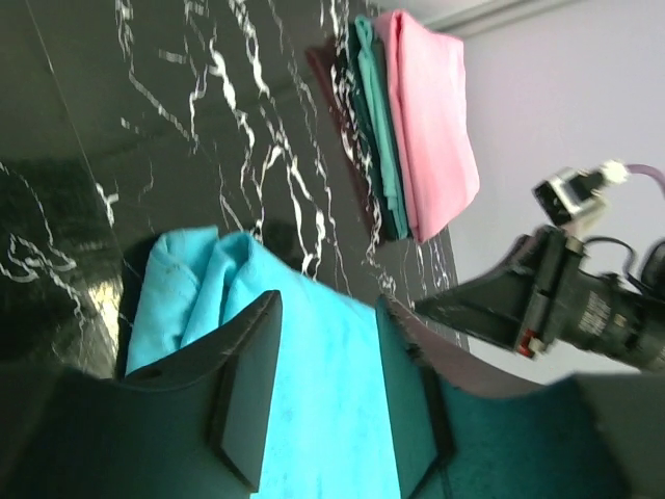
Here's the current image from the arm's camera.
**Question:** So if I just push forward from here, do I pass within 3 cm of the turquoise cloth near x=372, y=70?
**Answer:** nope

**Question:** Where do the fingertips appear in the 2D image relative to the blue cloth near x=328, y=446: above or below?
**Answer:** above

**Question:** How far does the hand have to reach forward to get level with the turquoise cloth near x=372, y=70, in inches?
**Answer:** 11.5

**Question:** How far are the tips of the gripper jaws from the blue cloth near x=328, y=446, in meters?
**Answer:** 0.129

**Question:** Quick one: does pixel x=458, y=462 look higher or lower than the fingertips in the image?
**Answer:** lower

